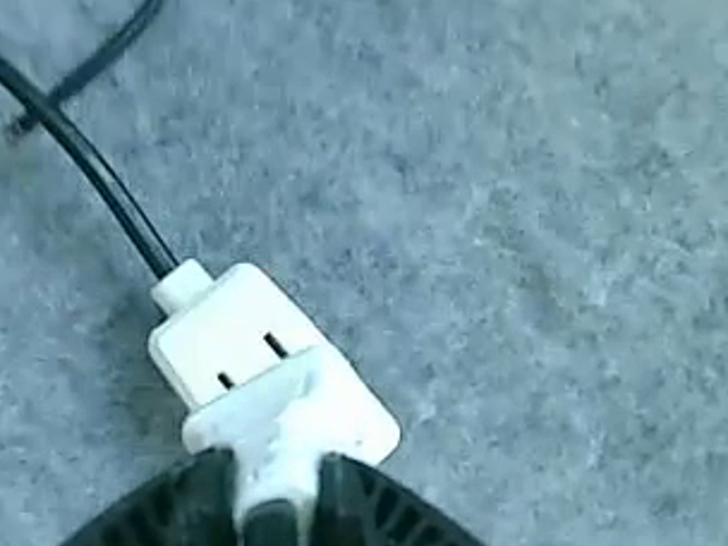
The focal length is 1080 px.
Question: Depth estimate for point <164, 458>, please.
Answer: ~22.7 centimetres

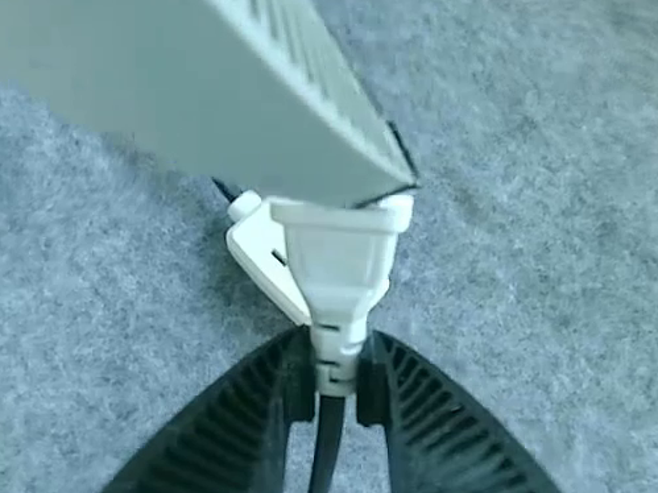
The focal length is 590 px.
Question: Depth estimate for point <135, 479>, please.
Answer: ~8.6 centimetres

